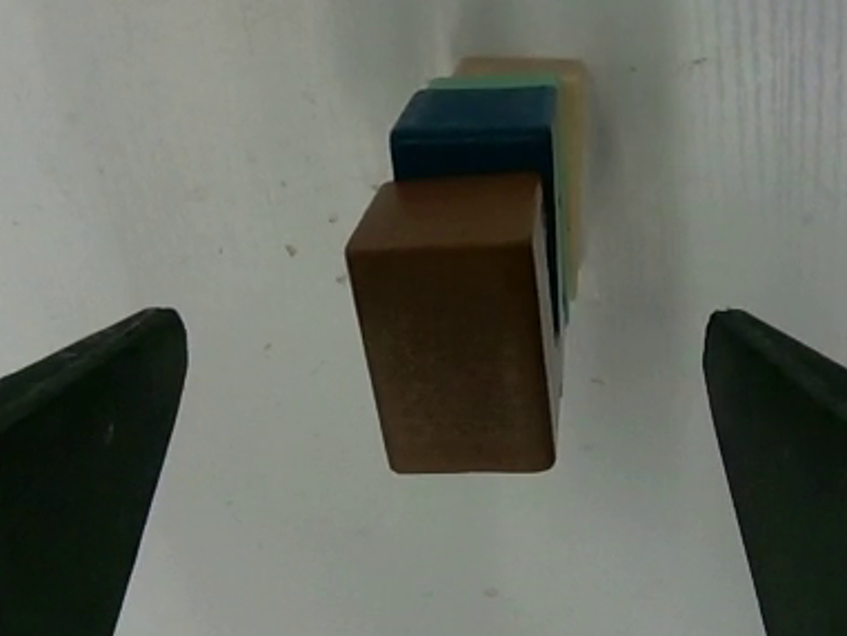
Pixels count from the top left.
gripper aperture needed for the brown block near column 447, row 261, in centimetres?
3.0
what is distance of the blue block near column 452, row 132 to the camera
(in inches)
6.1
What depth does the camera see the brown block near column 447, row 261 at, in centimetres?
13.3
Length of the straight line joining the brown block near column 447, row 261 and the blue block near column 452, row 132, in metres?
0.031
